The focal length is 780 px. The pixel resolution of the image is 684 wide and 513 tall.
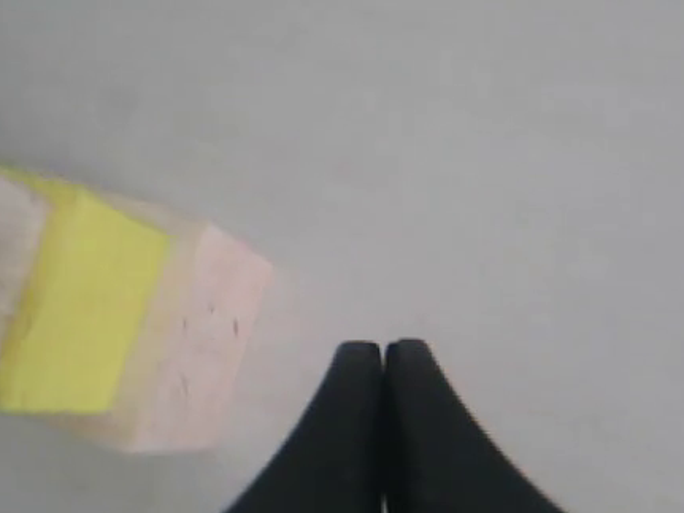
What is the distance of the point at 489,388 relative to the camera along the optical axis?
32.4 centimetres

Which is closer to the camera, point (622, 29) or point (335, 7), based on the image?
point (622, 29)

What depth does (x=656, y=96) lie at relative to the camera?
327 mm

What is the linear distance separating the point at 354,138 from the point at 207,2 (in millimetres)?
105

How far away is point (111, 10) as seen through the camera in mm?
391

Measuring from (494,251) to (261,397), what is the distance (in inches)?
4.62

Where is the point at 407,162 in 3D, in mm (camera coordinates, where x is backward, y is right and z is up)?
(-346, 29, 42)

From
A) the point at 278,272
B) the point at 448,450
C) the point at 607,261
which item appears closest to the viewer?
the point at 448,450

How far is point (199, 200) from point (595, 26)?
0.196 m

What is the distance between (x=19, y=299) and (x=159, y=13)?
22.0 centimetres

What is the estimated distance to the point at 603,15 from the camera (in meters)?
0.337

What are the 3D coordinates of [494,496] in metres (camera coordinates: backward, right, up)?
(-0.078, 0.015, -0.023)

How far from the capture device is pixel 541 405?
319 mm

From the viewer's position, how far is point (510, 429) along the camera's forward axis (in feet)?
1.050

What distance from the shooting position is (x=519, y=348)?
32.4 cm

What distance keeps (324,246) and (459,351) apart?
7.4cm

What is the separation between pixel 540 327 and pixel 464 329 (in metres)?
0.031

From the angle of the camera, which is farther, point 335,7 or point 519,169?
point 335,7

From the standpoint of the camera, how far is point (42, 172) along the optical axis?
385 mm

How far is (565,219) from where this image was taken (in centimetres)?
32.8

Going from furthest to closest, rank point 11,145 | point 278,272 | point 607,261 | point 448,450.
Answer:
point 11,145
point 278,272
point 607,261
point 448,450

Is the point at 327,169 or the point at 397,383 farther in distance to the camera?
the point at 327,169

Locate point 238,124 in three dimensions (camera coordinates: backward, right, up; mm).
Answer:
(-367, -49, 62)
